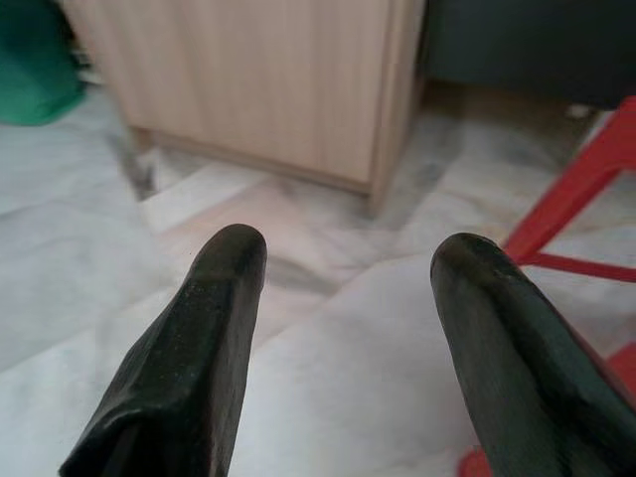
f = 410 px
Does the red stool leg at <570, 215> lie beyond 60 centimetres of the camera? no
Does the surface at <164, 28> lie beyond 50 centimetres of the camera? yes
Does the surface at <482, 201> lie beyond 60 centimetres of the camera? yes
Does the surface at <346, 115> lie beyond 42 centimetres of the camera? yes
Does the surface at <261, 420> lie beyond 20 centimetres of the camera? yes
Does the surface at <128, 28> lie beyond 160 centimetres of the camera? no
